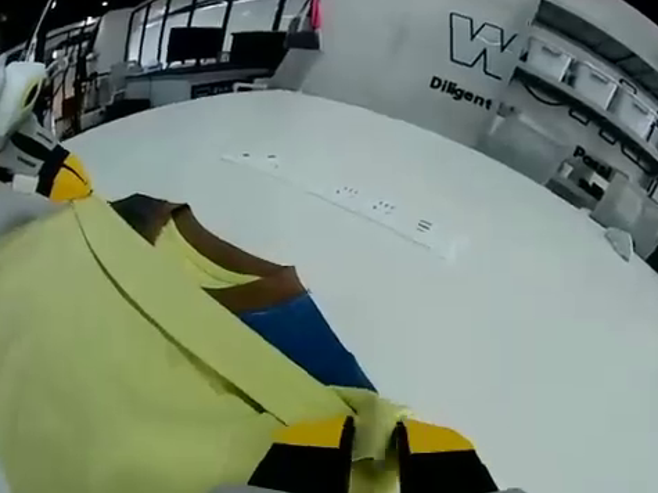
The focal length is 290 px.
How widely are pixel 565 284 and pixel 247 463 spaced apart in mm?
348

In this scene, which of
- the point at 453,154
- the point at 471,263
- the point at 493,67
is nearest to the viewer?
the point at 471,263

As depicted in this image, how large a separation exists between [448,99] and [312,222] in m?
2.380

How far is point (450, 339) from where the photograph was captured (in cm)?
16.7

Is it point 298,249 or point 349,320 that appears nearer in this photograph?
point 349,320

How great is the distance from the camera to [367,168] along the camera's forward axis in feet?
1.255

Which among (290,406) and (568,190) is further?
(568,190)

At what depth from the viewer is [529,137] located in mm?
1304

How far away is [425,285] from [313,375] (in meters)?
0.115

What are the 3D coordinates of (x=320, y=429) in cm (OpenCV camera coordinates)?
(-0.4, 6.0, 8.3)

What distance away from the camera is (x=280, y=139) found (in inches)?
16.89

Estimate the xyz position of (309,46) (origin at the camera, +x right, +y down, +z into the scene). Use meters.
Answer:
(-0.225, -1.699, 2.054)

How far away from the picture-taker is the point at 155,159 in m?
0.323

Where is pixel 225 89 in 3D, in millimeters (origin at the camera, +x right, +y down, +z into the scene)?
(-832, -1231, 1941)

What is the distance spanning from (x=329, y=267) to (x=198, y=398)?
12.3 cm

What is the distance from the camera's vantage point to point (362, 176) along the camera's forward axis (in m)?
0.353

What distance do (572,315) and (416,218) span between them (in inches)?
7.60

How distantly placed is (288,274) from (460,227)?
207mm

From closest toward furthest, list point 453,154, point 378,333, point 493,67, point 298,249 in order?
point 378,333
point 298,249
point 453,154
point 493,67

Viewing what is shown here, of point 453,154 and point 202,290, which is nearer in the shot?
point 202,290

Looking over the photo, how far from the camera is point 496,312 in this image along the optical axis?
195 mm

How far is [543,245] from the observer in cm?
31.9

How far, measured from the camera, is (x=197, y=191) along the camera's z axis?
0.265 meters
